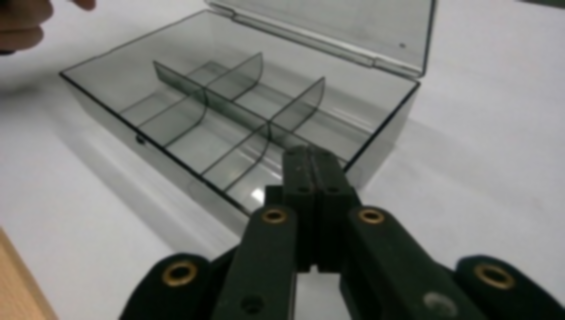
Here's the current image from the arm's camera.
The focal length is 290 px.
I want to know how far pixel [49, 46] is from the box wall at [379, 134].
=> 34.6 cm
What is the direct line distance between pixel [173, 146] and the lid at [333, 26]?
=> 13.2 cm
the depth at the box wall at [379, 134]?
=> 13.5 cm
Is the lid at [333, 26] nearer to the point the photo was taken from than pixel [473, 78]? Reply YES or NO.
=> YES
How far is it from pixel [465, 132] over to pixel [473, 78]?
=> 7.4 cm
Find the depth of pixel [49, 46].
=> 29.8 cm
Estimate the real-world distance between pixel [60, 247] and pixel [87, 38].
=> 25.7 cm
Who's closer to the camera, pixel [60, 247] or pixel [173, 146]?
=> Pixel [60, 247]
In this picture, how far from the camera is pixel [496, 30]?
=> 29.4 cm
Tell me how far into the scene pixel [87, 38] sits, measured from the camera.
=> 31.0 cm
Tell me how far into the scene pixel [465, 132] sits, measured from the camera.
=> 19.7 cm
